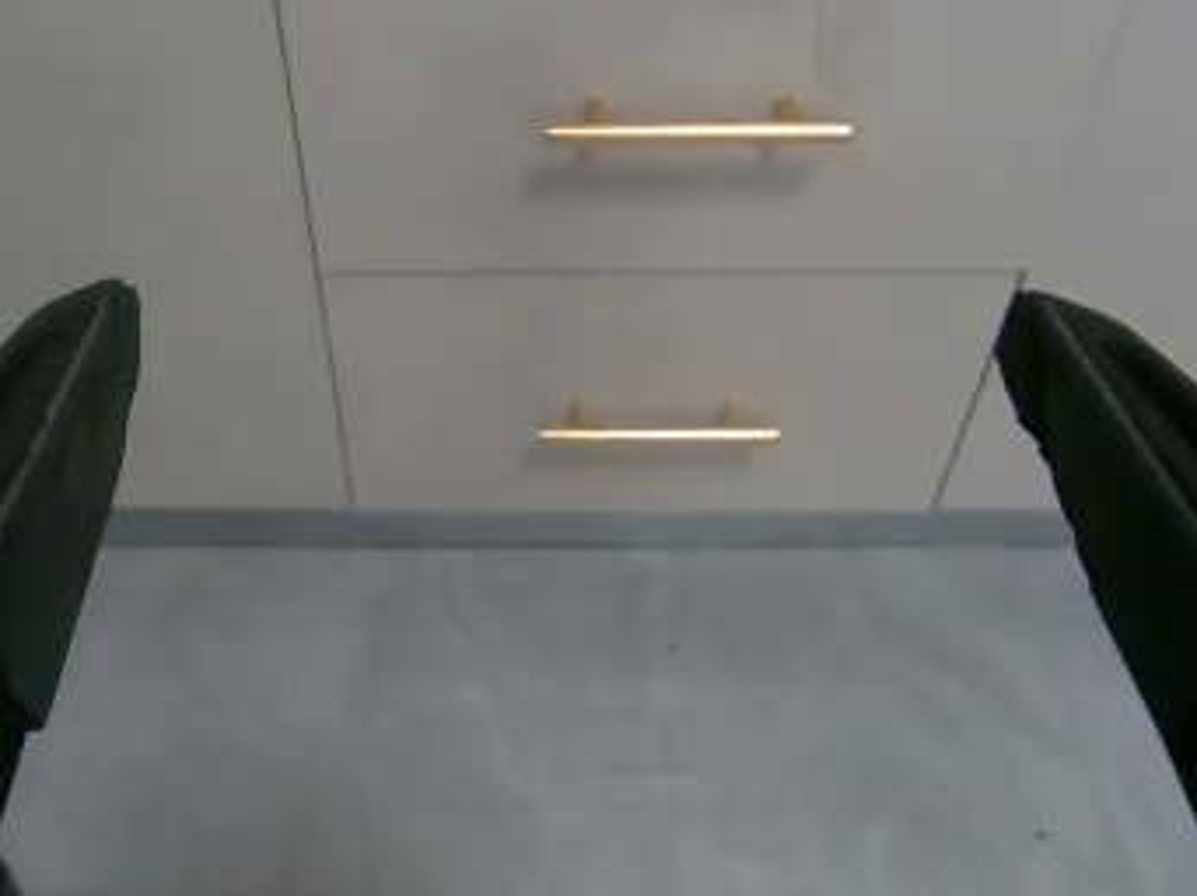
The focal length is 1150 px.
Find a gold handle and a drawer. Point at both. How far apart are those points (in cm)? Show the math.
Gold handle: at (792, 127), depth ≈ 59.1 cm
Drawer: at (845, 355), depth ≈ 72.9 cm
Offset across the image ≈ 13.8 cm
Depth offset = 72.9 − 59.1 = 13.8 cm
Distance = √(offset across the image² + depth offset²) = √(13.8² + 13.8²) = 19.5 cm
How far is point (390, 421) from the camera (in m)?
0.764
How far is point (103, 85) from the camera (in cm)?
57.4
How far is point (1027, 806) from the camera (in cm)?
71.9
